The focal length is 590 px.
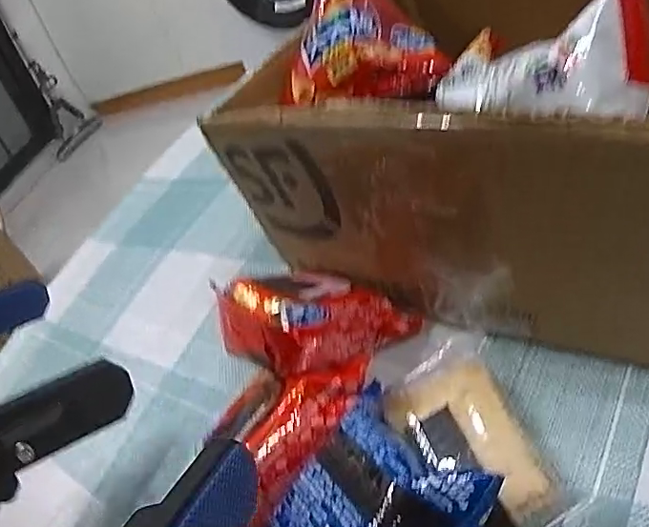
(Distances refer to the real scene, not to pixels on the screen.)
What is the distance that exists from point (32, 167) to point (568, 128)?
3188 millimetres

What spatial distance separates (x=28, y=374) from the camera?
1.373 ft

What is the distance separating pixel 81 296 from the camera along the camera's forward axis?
1.499 feet

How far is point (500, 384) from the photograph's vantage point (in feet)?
0.763

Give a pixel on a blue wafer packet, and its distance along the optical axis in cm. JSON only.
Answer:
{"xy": [375, 521], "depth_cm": 15.9}

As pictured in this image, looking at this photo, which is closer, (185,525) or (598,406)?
(185,525)

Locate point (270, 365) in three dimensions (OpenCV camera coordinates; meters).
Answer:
(-0.023, 0.040, 0.234)

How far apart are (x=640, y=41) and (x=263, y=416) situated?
0.193 meters

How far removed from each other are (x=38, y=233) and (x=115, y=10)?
3.250 feet

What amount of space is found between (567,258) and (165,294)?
0.287m

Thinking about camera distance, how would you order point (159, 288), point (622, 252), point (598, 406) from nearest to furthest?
point (622, 252) → point (598, 406) → point (159, 288)

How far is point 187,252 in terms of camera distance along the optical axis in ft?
1.374

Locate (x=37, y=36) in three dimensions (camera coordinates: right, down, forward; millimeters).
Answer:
(-1614, -1166, 2704)

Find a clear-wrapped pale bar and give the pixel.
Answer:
(481,435)

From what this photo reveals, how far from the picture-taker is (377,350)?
27.2 cm

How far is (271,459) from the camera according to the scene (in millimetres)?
203

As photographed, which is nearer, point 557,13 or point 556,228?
point 556,228

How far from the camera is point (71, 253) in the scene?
6.478ft

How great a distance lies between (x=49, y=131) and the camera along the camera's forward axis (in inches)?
113.88
